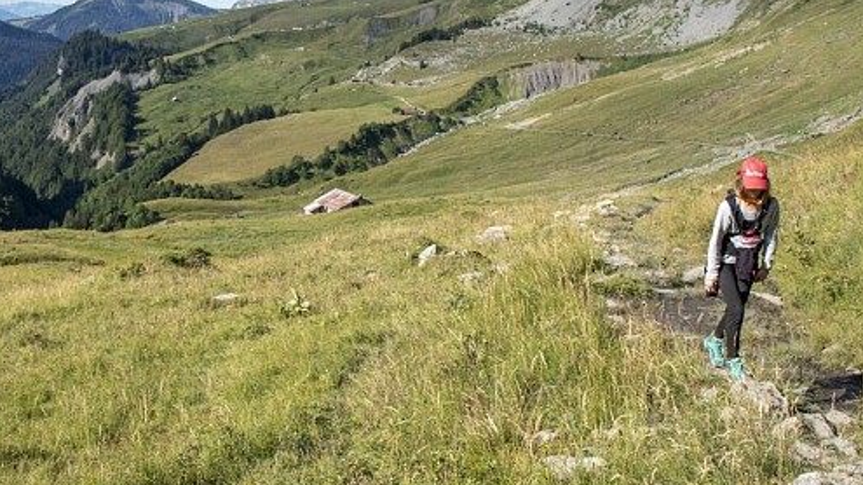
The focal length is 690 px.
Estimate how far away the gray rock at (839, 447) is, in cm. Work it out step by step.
Endpoints: (820, 444), (857, 453)
Physical size ≈ 36.0 cm
Size in the image = √((857 - 820)² + (453 - 444)²) = 38 px
Depth = focal length · physical size / size in the image = 690 · 36.0 / 38 = 653.7 cm
